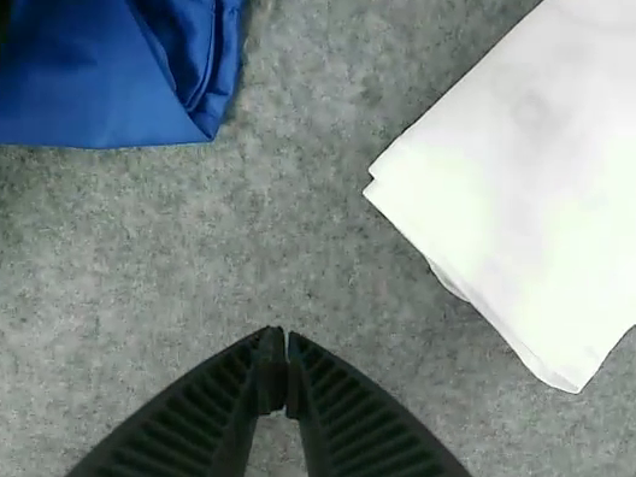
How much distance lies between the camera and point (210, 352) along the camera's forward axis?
259 mm

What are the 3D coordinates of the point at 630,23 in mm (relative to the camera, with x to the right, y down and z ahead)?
(127, -87, 222)

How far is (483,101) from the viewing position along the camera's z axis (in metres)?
0.224

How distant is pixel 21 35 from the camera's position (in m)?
0.209

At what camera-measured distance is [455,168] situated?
227 mm

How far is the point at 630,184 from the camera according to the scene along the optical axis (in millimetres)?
230

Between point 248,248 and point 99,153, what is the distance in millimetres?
76

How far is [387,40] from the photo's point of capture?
0.233 m

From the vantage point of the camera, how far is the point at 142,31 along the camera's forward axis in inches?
8.18

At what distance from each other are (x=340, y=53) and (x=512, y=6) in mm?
76

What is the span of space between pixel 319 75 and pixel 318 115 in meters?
0.016

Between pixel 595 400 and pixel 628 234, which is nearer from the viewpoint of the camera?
pixel 628 234

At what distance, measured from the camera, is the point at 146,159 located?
0.239m

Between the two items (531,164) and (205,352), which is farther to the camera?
(205,352)

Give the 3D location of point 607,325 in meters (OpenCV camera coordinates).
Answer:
(0.127, 0.038, 0.237)

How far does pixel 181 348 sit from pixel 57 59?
0.134 metres
